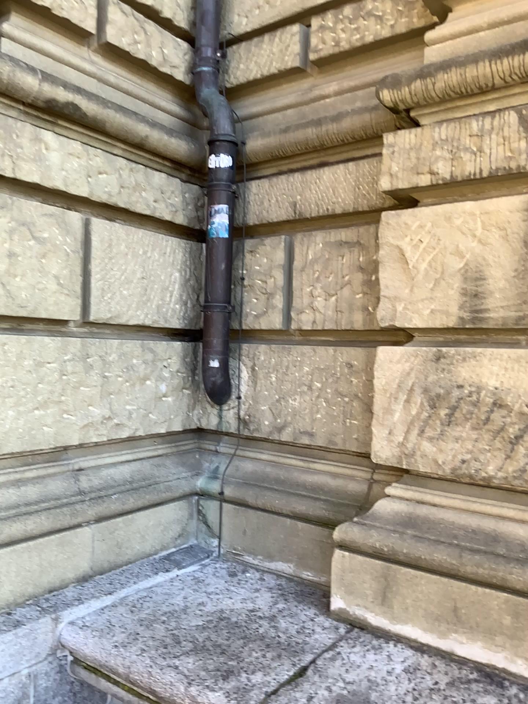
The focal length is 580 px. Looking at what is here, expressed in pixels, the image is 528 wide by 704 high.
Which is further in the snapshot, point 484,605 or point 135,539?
point 135,539

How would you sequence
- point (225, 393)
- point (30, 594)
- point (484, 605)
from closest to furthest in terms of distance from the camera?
point (484, 605) → point (30, 594) → point (225, 393)

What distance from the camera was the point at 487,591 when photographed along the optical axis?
1826 mm

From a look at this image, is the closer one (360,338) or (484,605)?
(484,605)

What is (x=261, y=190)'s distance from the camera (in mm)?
2783

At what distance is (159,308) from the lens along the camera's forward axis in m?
2.75

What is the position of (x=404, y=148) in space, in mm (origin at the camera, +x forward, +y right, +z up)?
(2139, 520, 720)

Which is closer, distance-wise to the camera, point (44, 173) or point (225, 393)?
point (44, 173)

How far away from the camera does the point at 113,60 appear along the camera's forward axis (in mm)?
2672

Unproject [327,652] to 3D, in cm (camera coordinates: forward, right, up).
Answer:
(189, 21, -100)

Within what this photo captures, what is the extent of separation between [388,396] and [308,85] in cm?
159

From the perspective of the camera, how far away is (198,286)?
296 centimetres

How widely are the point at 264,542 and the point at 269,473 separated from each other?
303mm

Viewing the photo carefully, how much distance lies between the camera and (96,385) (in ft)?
8.00

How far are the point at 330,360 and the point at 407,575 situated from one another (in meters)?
0.93

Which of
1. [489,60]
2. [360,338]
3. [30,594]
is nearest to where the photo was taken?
[489,60]

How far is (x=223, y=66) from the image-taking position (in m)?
3.05

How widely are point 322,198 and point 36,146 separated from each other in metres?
1.19

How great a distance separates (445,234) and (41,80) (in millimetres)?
1656

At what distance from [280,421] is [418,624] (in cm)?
104

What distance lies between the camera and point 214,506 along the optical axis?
2.80 metres

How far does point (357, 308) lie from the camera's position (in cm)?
244

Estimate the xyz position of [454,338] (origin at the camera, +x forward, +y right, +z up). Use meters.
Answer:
(2.15, 0.71, 0.02)
